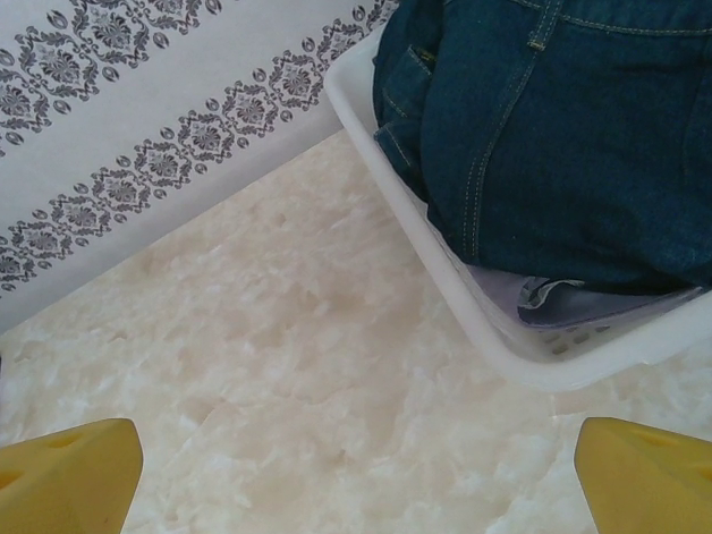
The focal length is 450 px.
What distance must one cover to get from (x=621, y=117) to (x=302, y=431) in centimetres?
31.3

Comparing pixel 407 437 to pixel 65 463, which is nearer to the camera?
pixel 65 463

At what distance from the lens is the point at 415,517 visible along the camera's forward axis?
0.292m

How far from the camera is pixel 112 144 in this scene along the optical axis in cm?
47.3

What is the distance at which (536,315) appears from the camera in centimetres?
27.4

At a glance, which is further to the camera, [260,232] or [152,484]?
[260,232]

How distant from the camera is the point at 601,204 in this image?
25.2 cm

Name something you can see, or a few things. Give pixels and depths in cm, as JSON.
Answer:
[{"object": "lavender-grey cloth", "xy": [560, 302], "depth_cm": 28.0}]

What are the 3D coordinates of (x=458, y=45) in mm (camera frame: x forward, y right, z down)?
(320, 74, -158)

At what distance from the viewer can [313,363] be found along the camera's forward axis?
0.382 meters

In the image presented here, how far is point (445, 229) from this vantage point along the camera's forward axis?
0.300 m

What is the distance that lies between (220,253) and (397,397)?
0.885 feet

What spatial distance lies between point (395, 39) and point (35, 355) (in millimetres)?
545

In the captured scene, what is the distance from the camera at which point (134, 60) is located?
1.382 ft

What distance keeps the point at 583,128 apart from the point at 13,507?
0.301 metres

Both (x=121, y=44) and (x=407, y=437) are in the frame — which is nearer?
(x=407, y=437)

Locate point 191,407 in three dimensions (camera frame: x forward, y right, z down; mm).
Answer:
(409, -152, 130)

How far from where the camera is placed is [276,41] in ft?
1.472
